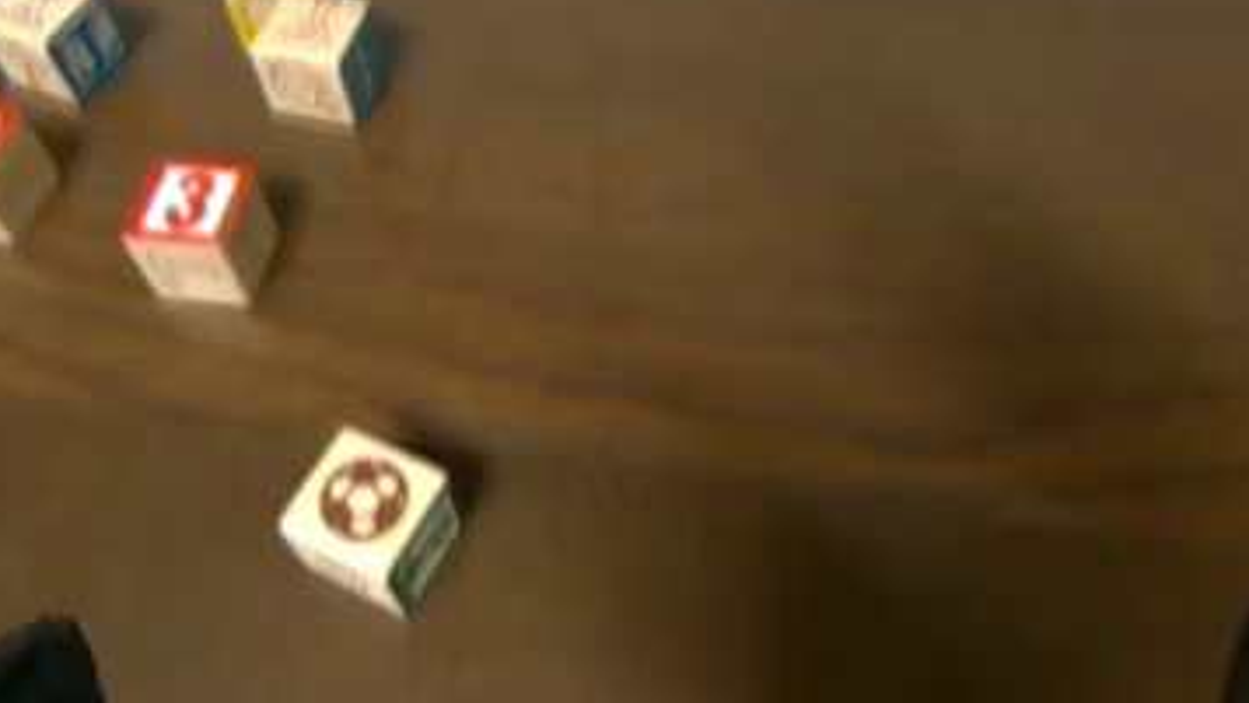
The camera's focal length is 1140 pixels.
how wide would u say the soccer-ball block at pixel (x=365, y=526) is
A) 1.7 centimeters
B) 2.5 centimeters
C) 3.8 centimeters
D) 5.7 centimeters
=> C
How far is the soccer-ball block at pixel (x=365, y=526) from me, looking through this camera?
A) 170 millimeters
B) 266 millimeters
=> B
